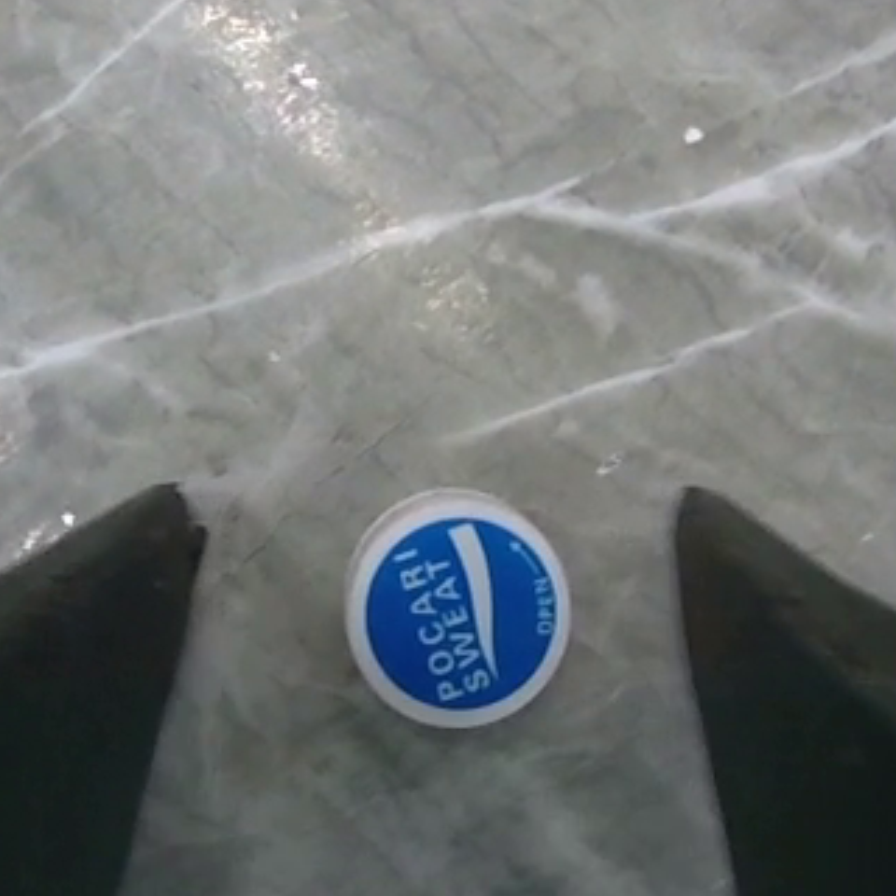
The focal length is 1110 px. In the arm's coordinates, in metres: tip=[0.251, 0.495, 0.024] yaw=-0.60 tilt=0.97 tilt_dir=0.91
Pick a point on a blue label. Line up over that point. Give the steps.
Blue label: pixel (460, 611)
Spot straight below the gripper: (426, 516)
Error right in the picture ≈ 0.005 m
Error up in the picture ≈ -0.012 m
Picture right, in the arm's axes = (cos(yaw), sin(yaw)) = (cos(-0.60), sin(-0.60)) = (0.825, -0.565)
Picture up, in the arm's axes = (-sin(yaw), cos(yaw)) = (0.565, 0.825)
Move = error right · picture right + error up · picture up = 0.005 · (0.825, -0.565) + (-0.012) · (0.565, 0.825) = (-0.003, -0.013) m
Target = tip + move = (0.251, 0.495) + (-0.003, -0.013) = (0.248, 0.482) m
Length of the move = √((-0.003)² + (-0.013)²) = 0.013 m
Lined up to begin with (within 0.02 m)? 0.013 < 0.02, so yes
